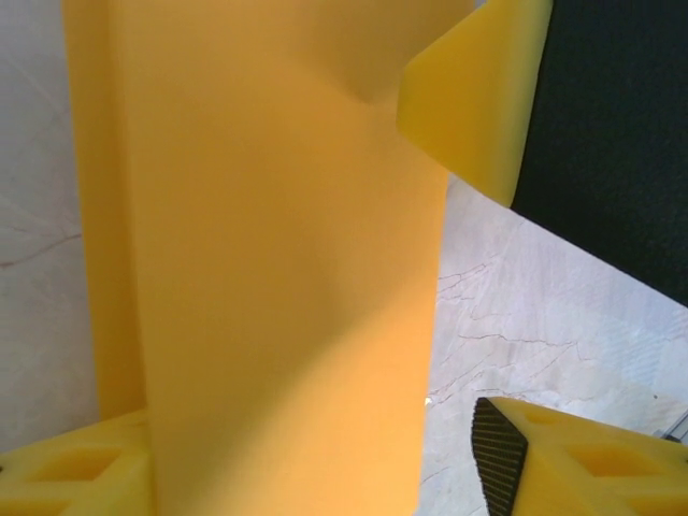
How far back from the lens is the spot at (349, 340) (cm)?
Depth: 11.6cm.

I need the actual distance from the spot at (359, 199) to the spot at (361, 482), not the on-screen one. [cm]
I'd say 9.0cm.

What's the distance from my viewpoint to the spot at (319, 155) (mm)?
98mm.

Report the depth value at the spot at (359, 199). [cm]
Depth: 10.8cm.

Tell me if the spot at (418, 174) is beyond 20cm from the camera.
no

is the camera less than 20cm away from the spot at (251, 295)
yes

